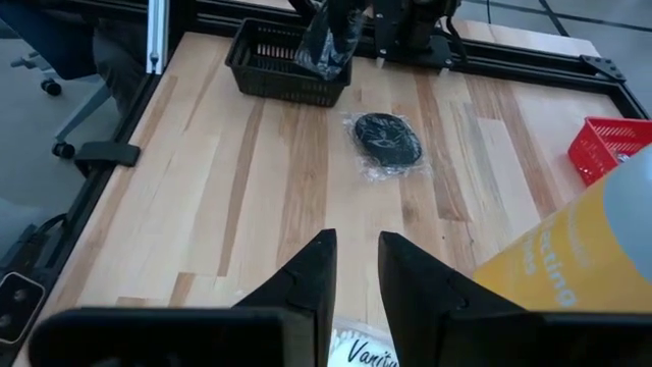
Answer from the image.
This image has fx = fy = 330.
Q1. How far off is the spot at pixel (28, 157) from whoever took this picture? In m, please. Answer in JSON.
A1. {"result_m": 1.258}

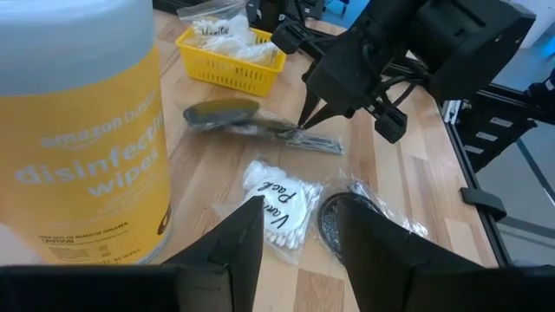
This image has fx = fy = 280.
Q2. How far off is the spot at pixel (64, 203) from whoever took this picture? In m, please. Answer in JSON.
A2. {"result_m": 0.144}

